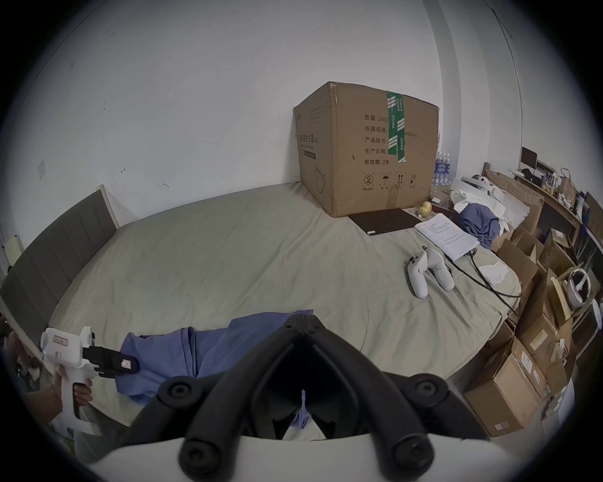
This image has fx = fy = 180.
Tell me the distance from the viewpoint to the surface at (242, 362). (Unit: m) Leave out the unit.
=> 0.061
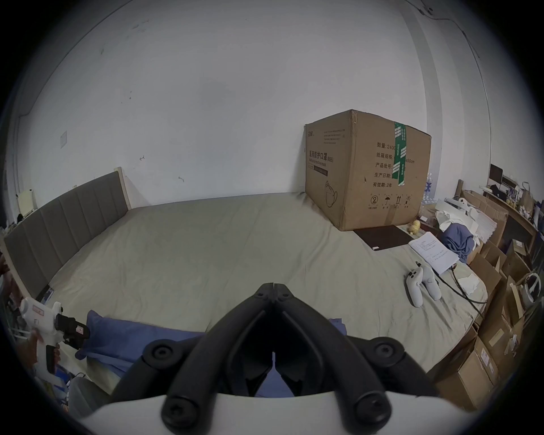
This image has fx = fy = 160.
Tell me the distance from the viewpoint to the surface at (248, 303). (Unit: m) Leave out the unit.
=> 0.082
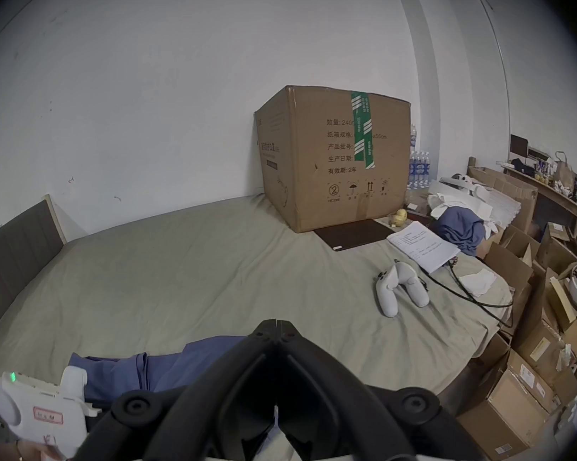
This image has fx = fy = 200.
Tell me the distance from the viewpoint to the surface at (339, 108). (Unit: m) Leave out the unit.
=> 0.570
